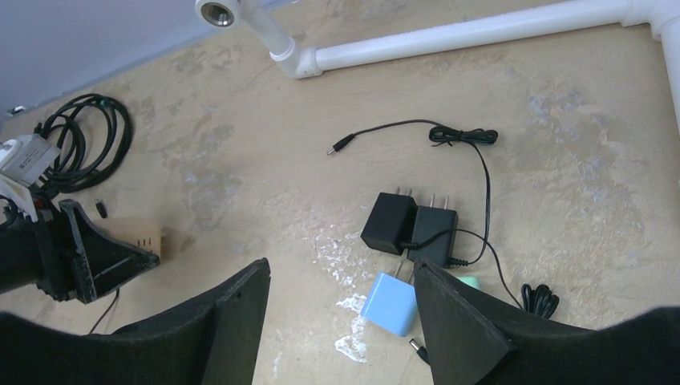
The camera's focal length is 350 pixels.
- What's the depth of the spot at (210, 155) in this frame?
A: 0.234 metres
B: 0.461 metres
- B
- What's the depth of the spot at (541, 324) in this frame?
A: 0.150 metres
B: 0.072 metres
C: 0.310 metres
- B
- What's the depth of the spot at (374, 137) in this frame?
A: 0.376 metres
B: 0.259 metres
C: 0.793 metres
D: 0.546 metres
- A
- What's the depth of the spot at (188, 115) in this frame?
A: 0.502 metres
B: 0.771 metres
C: 1.185 metres
- A
- What's the depth of the spot at (77, 119) in this frame?
A: 0.952 metres
B: 0.611 metres
- B
- What's the depth of the spot at (241, 46) in this frame?
A: 0.503 metres
B: 0.272 metres
C: 0.080 metres
D: 0.147 metres
- A
